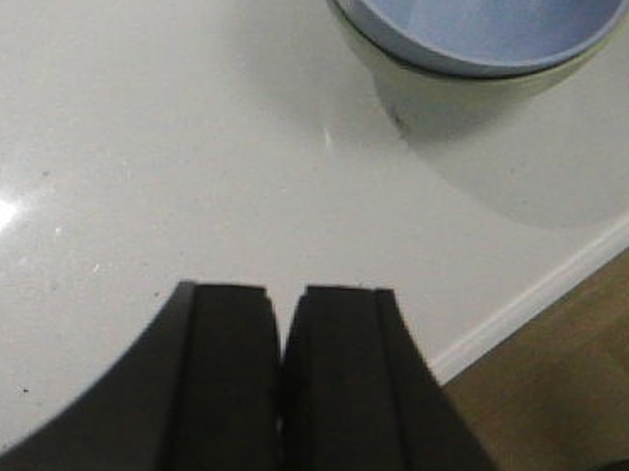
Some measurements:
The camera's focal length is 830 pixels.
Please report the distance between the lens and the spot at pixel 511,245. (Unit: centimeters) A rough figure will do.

35cm

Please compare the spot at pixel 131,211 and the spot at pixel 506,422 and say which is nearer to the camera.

the spot at pixel 131,211

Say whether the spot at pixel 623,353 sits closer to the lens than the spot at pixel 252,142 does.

no

